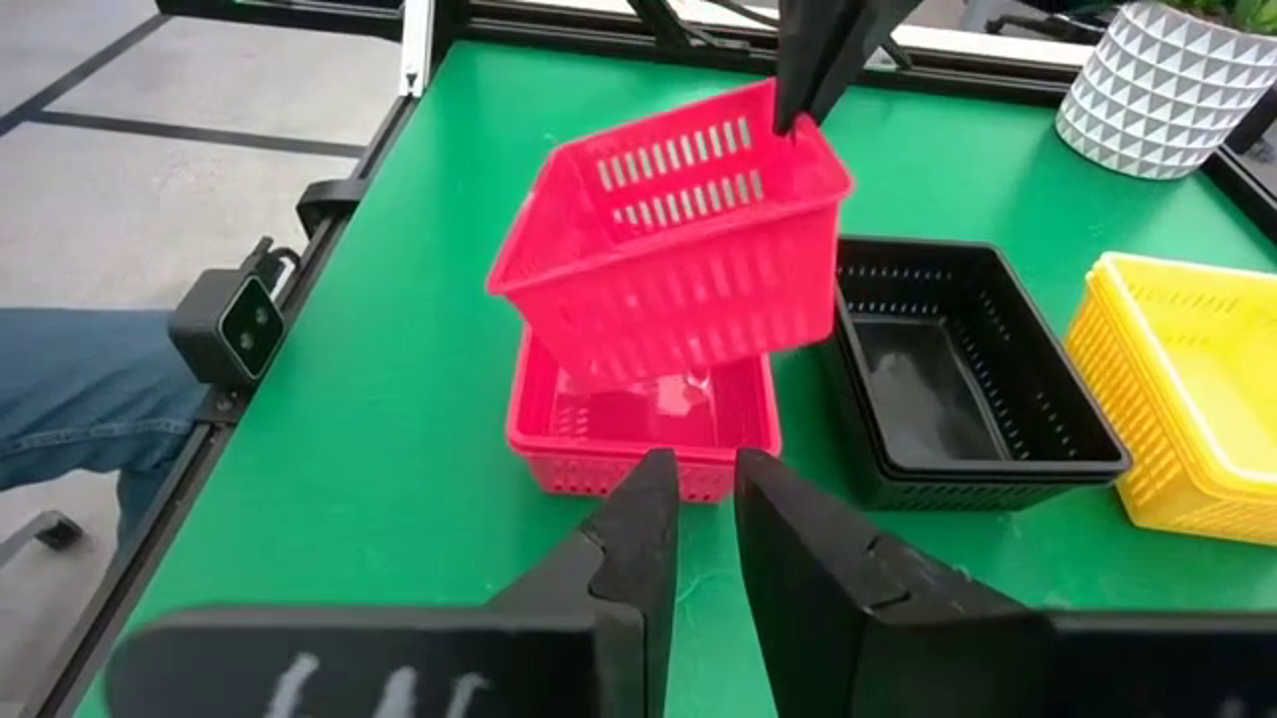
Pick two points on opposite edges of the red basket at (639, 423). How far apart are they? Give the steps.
Physical size ≈ 11.2 cm
Edge pixels: (509, 405), (780, 439)
Size in pixels = √((780 − 509)² + (439 − 405)²) = 273 px
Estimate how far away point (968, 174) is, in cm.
54.1
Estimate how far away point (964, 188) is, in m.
0.526
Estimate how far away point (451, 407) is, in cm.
33.7
